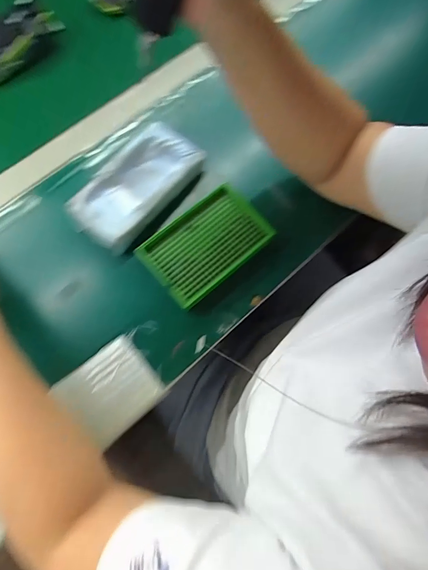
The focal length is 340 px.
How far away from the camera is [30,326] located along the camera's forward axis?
1.401 feet

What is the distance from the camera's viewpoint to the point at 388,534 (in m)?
0.158

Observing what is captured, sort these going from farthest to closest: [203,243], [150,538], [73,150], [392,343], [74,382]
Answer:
[73,150], [203,243], [74,382], [392,343], [150,538]

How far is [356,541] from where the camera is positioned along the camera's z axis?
0.521ft

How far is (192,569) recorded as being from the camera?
0.639ft

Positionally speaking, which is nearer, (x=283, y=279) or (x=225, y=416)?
(x=283, y=279)

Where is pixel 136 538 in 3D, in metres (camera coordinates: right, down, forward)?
(-0.051, 0.166, 0.223)

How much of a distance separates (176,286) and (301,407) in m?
0.190

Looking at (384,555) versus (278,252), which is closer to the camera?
(384,555)

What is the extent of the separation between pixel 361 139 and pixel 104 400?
383 mm

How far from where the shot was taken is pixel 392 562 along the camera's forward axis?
14.7 centimetres

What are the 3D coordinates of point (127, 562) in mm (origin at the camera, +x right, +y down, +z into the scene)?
(-55, 175, 214)

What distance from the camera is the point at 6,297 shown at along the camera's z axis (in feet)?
1.343

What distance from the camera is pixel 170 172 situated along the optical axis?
16.42 inches

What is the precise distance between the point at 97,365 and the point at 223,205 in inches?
9.31

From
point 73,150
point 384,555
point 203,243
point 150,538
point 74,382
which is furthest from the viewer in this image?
point 73,150

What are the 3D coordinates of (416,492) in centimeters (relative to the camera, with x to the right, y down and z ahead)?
(9.9, 10.2, 16.7)

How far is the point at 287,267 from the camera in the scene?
418mm

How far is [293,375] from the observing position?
305mm

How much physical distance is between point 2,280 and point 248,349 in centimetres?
34.8

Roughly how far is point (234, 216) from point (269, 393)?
0.213m

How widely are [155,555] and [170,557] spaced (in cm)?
1.0

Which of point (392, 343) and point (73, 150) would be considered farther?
point (73, 150)
